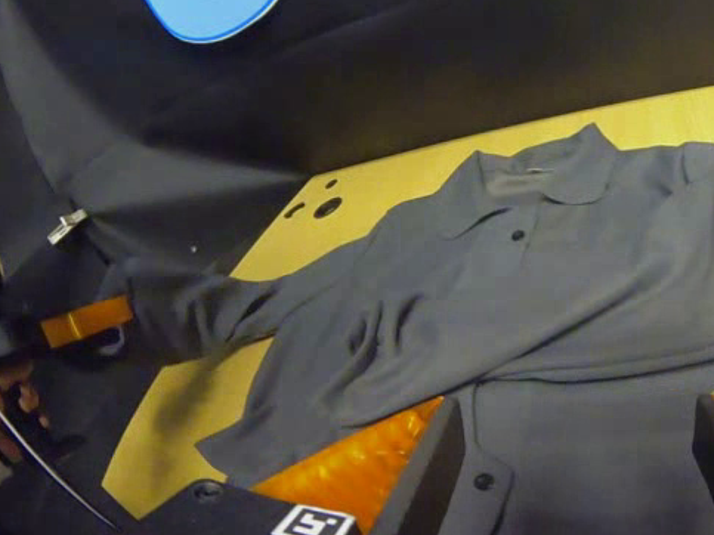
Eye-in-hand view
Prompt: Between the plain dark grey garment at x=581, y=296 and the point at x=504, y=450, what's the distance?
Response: 14.0 cm

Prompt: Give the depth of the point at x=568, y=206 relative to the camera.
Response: 43.0 cm

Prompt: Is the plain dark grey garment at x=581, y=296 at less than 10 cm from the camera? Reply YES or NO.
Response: NO

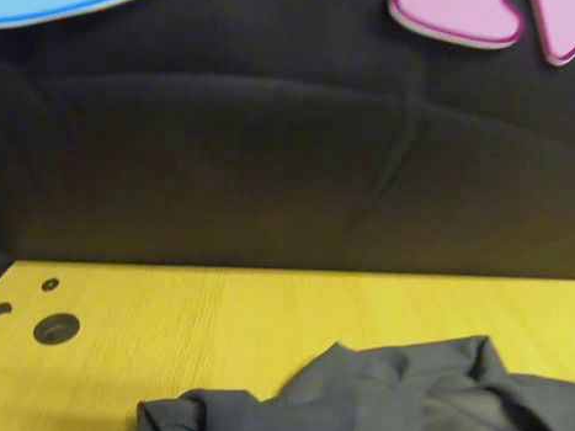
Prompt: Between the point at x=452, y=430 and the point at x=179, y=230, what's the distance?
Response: 34.1 cm

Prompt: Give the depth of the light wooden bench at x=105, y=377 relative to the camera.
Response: 30.6 cm

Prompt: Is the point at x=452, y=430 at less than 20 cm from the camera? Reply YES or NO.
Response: NO

